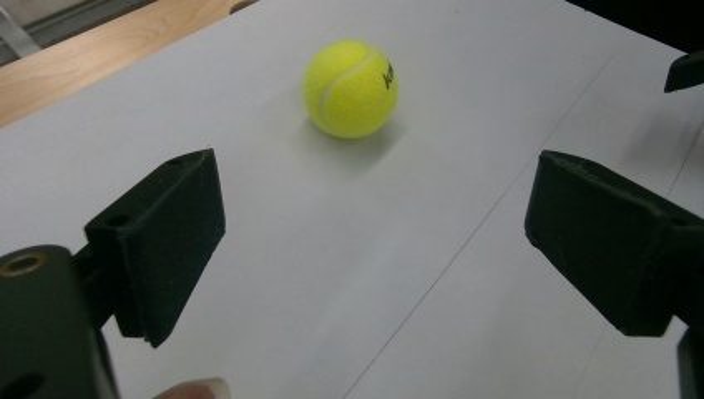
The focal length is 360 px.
1. Determine whether the ball located at x=349, y=87 is narrower than 1.5 inches. Answer yes or no.
no
